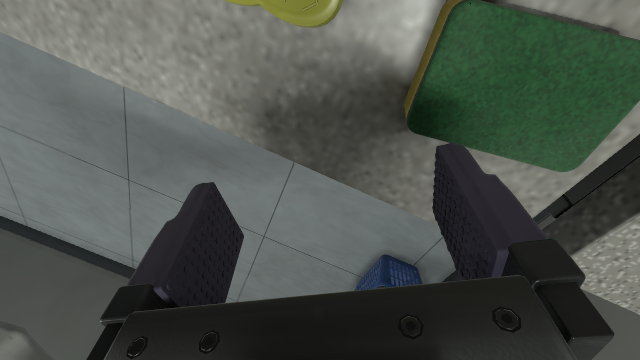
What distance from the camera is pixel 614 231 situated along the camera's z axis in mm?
205

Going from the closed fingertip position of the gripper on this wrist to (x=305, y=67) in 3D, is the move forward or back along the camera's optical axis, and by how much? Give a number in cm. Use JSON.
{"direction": "forward", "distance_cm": 4.8}

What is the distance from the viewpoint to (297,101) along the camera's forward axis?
7.61 inches

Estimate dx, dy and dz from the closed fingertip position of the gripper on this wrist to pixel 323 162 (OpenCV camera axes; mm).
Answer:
(-1, -21, 86)

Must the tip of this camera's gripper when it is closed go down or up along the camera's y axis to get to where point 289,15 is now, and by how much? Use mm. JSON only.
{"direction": "up", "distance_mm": 79}

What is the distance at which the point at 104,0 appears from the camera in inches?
7.05

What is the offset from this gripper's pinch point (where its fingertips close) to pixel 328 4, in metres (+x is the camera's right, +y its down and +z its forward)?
(0.000, -0.081, -0.013)

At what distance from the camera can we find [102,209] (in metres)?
1.760

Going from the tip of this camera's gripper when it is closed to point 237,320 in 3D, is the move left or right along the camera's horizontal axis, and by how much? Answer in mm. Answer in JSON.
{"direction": "left", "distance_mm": 22}

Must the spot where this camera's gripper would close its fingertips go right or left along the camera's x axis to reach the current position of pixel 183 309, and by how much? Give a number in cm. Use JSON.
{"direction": "left", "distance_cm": 3.7}

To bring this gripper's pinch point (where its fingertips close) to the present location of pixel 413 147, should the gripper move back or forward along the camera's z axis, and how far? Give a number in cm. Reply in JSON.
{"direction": "forward", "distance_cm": 6.5}

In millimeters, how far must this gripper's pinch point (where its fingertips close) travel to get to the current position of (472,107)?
87

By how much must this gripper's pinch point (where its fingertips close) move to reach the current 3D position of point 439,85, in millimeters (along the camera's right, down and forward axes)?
(56, -54, 9)

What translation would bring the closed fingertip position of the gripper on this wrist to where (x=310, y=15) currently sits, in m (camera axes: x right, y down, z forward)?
(-0.007, -0.078, -0.010)

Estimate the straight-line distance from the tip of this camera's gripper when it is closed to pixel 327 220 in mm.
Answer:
1337

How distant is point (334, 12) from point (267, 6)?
1.15 inches

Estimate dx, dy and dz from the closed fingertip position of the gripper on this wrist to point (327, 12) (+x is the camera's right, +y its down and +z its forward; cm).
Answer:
(0.0, -7.8, -1.1)

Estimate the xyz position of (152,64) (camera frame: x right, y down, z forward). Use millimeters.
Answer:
(-117, -81, 198)
